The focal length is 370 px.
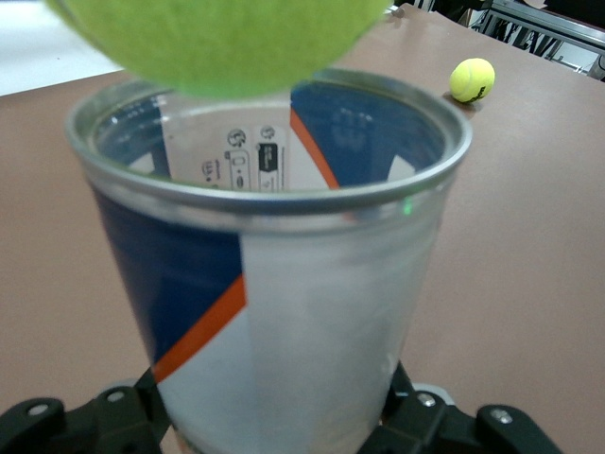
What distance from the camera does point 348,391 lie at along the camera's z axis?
0.339 feet

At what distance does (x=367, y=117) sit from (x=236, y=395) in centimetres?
10.5

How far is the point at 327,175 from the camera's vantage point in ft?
0.497

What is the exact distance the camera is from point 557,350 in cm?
29.8

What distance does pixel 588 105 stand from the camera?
2.327 feet

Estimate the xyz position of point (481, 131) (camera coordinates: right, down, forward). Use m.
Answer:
(0.267, -0.150, 0.552)

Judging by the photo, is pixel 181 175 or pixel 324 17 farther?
pixel 181 175

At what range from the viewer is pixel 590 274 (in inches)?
14.51

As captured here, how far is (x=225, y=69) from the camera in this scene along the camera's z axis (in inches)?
3.09

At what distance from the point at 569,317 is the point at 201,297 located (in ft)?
1.184

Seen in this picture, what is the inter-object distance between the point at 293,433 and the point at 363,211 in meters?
0.069

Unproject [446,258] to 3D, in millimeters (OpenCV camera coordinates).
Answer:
(135, 26, 351)

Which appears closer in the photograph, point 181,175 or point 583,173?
point 181,175

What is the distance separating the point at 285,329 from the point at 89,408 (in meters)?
0.065

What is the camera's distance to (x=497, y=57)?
0.830m

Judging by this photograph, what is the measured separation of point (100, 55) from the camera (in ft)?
1.750

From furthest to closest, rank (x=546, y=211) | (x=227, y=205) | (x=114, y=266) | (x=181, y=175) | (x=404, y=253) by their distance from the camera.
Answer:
(x=546, y=211) → (x=114, y=266) → (x=404, y=253) → (x=181, y=175) → (x=227, y=205)

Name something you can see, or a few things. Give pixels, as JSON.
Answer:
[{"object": "clear plastic can", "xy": [269, 285]}]
